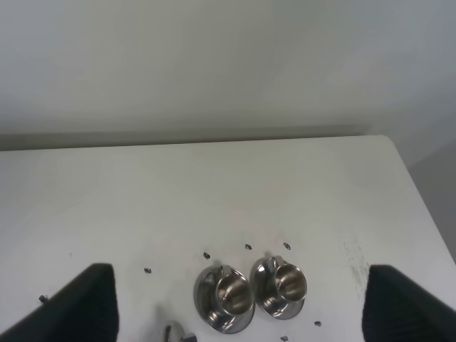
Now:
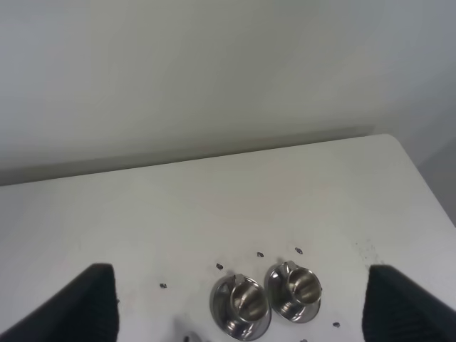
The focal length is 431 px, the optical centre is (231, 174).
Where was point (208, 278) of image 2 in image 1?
[194, 266]
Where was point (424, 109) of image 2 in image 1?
[421, 113]
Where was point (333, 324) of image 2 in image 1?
[315, 323]
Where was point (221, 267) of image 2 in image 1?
[208, 256]
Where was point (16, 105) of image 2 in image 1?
[8, 69]
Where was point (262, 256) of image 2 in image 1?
[250, 248]
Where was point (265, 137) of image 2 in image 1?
[262, 127]
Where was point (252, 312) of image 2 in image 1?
[236, 305]
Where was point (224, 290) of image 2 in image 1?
[210, 279]
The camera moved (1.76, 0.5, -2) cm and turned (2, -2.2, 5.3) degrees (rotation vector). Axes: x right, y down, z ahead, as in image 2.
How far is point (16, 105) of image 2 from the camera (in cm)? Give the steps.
Same point in image 1: (8, 69)
Lens distortion: small
Without the rotation = (8, 69) rotated by (-2, 2.2, -5.3) degrees = (22, 106)
Shift in x = 22 - 16 = 6 px, too small to triangulate
Estimated depth ≈ 57.5 cm
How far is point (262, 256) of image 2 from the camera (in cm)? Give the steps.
Same point in image 1: (250, 248)
Lens distortion: small
Without the rotation = (250, 248) rotated by (-2, 2.2, -5.3) degrees = (274, 261)
Shift in x = 274 - 262 = 12 px
Pixels from centre = 274 - 231 = 43 px
Depth = (focal length · move right - pixels from centre · move ahead) / shift = (431 · 1.76 - 43 · (-2)) / 12 = (758.56 - (-86)) / 12 = 844.56 / 12 = 70.4 cm
